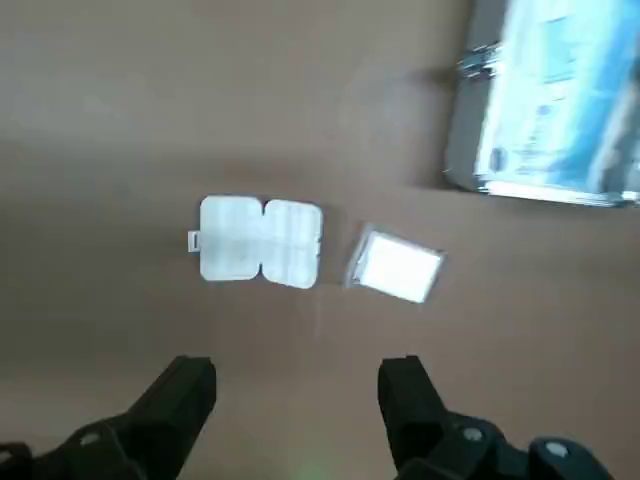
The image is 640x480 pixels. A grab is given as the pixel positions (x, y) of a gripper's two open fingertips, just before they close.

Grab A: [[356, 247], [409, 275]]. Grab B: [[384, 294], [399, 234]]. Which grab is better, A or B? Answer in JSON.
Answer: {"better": "B", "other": "finger_hits_object"}

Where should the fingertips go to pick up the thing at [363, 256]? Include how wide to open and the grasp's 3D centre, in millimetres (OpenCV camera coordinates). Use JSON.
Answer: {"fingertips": [[382, 294], [402, 234]], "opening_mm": 90, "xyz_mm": [94, 29, 529]}

